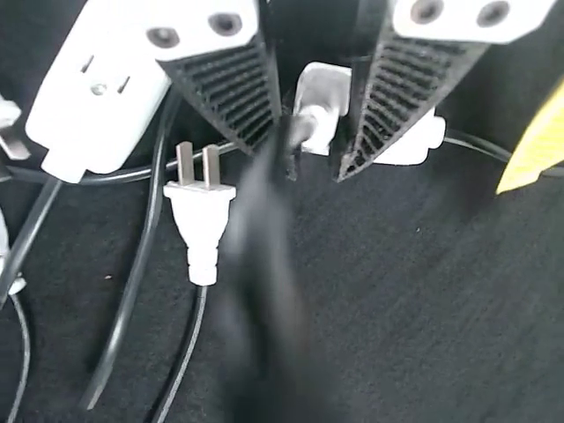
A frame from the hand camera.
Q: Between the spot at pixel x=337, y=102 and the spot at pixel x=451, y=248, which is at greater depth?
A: The spot at pixel x=451, y=248 sits farther back.
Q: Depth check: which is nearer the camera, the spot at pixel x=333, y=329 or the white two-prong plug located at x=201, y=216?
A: The white two-prong plug located at x=201, y=216.
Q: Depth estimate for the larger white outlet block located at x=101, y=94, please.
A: The depth is 124 millimeters.
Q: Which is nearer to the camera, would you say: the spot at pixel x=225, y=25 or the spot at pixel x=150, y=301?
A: the spot at pixel x=225, y=25
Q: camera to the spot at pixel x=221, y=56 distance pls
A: Roughly 86 millimeters.
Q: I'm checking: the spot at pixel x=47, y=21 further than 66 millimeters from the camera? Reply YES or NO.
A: YES
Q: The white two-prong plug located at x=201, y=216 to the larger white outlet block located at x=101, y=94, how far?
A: Around 50 millimeters, point to point.
